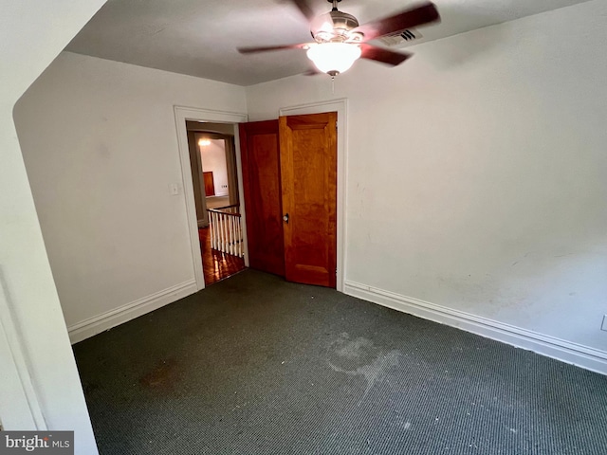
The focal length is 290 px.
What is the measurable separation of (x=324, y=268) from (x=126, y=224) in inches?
83.1

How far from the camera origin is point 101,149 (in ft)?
8.34

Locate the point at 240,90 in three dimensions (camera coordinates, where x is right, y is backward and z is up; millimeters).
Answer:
(-780, -3613, 1695)

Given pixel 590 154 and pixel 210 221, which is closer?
pixel 590 154

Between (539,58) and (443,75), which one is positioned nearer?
(539,58)

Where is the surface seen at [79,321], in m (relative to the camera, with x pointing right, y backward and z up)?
(-1.97, -2.57, -0.83)

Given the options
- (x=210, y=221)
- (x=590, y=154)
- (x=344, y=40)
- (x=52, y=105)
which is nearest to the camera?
(x=344, y=40)

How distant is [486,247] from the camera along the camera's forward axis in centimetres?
240

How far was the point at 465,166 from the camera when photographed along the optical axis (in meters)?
2.37

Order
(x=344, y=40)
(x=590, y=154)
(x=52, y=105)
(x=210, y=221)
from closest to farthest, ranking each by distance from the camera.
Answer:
(x=344, y=40)
(x=590, y=154)
(x=52, y=105)
(x=210, y=221)

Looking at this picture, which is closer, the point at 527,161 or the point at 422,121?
the point at 527,161

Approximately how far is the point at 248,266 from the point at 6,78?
356 cm

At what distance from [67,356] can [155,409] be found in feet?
3.49

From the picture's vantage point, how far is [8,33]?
0.76 meters

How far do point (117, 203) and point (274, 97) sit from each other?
2.03 metres

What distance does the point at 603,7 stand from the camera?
174 cm

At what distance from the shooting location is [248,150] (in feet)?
12.2

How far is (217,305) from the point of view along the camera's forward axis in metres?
3.15

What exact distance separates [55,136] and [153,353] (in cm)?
189

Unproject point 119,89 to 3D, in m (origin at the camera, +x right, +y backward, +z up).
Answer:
(-1.64, -2.59, 1.22)

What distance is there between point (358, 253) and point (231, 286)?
1.62 m

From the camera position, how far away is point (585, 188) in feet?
6.39

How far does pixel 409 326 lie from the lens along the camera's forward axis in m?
2.70
